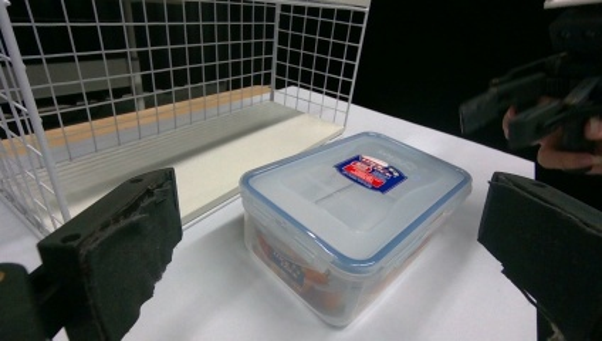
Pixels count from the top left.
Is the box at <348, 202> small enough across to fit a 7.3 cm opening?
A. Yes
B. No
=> B
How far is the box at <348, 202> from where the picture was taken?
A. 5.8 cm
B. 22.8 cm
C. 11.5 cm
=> B
